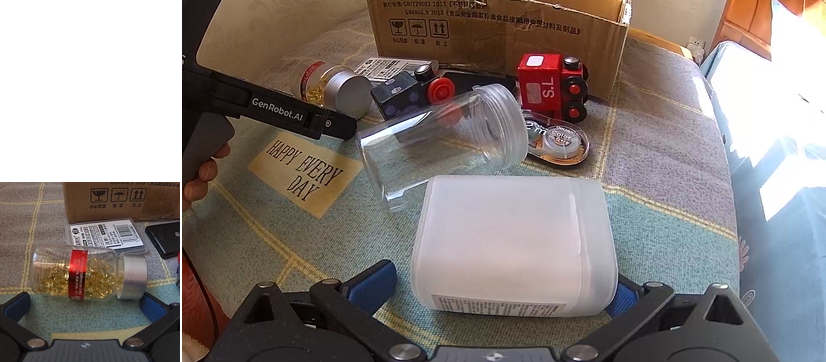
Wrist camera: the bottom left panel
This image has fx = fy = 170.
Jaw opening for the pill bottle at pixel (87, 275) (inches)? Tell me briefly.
To fit around the pill bottle at pixel (87, 275), the fingers should spread 1.7 inches.
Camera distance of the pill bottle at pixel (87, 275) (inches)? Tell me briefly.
Looking through the camera, the pill bottle at pixel (87, 275) is about 4.9 inches away.
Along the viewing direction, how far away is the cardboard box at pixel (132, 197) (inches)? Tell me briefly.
The camera is separated from the cardboard box at pixel (132, 197) by 7.5 inches.
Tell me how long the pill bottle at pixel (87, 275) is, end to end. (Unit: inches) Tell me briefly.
Along its longest axis, the pill bottle at pixel (87, 275) measures 3.6 inches.
